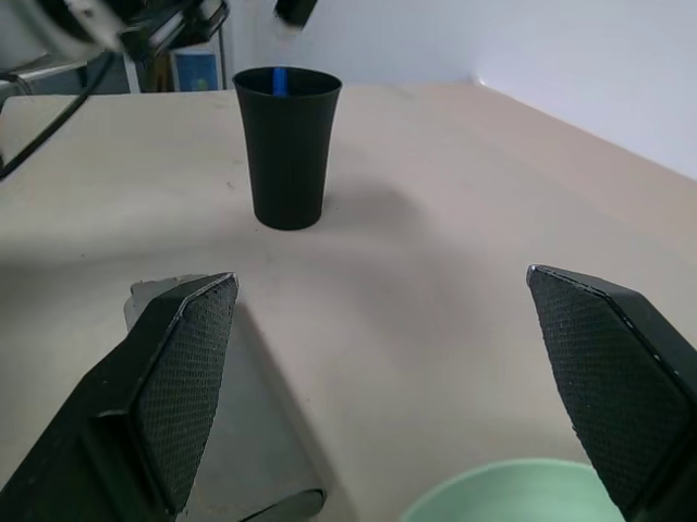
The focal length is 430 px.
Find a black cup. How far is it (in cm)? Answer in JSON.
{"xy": [288, 146], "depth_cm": 31.5}
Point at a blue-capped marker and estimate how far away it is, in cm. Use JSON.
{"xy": [281, 79], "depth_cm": 34.6}
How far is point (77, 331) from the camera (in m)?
0.259
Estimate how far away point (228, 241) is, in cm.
34.3
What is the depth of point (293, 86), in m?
0.353
